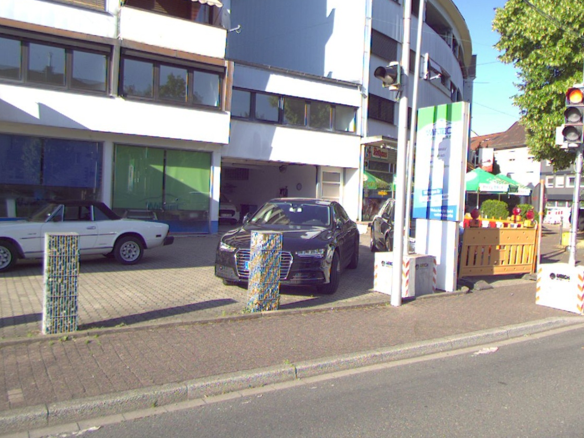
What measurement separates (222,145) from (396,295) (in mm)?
12063

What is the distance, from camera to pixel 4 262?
9.39m

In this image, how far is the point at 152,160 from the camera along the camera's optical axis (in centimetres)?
1727

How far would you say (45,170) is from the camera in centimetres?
1563

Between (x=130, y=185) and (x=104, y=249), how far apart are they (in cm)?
681

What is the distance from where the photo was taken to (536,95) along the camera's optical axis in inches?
654

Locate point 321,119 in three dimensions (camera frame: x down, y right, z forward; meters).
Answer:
(-4.23, 1.31, 22.78)

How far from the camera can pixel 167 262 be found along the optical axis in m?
10.6

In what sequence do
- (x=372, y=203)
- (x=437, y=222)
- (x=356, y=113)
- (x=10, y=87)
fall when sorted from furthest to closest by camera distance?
1. (x=372, y=203)
2. (x=356, y=113)
3. (x=10, y=87)
4. (x=437, y=222)

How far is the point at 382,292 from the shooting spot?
7980mm

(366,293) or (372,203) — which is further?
(372,203)

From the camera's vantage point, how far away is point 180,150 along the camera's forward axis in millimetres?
17692

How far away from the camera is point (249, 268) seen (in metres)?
6.53

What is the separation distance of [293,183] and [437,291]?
16.3 m

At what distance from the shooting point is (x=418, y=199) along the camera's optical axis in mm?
9065

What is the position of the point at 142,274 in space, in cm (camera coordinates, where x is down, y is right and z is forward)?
(92, -259, 908)

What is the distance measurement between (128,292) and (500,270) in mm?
7680

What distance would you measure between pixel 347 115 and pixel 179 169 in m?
7.84

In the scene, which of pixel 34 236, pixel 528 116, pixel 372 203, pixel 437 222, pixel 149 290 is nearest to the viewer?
pixel 149 290

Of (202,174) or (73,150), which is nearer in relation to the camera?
(73,150)

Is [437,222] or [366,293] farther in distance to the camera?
[437,222]

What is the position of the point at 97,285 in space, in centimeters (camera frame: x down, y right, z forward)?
(97, -294, 793)

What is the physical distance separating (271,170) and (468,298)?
1796 cm
